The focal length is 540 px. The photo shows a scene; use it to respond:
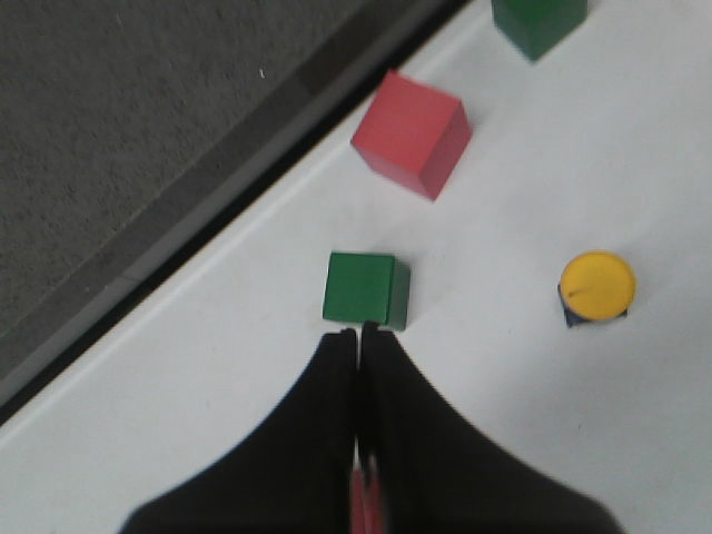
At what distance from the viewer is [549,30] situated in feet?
1.297

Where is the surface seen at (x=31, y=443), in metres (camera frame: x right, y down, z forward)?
(-0.300, 0.185, 0.507)

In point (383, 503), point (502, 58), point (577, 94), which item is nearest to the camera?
point (383, 503)

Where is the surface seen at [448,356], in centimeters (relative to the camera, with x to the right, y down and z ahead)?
(6.7, 8.3, 39.6)

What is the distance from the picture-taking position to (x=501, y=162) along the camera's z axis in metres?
0.417

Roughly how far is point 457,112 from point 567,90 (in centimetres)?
9.7

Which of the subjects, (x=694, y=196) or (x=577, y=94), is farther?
(x=577, y=94)

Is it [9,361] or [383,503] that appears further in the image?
[9,361]

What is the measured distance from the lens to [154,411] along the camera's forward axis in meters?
0.471

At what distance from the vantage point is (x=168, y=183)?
40.2 centimetres

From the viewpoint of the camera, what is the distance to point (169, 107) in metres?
0.419

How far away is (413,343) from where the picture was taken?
40.8 centimetres

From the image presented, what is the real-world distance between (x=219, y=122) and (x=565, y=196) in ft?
0.841

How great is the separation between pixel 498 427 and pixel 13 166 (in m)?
0.439

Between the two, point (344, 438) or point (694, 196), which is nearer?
point (344, 438)

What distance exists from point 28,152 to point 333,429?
482 mm

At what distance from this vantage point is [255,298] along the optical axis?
463 mm

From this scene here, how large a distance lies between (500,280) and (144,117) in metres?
0.298

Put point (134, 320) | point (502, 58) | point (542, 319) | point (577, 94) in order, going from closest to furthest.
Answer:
point (542, 319)
point (577, 94)
point (502, 58)
point (134, 320)

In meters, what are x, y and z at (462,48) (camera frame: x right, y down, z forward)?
(0.086, -0.159, 0.450)

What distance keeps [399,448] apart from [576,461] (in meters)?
0.333

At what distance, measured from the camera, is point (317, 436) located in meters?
0.074

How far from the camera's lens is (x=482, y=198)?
0.416m
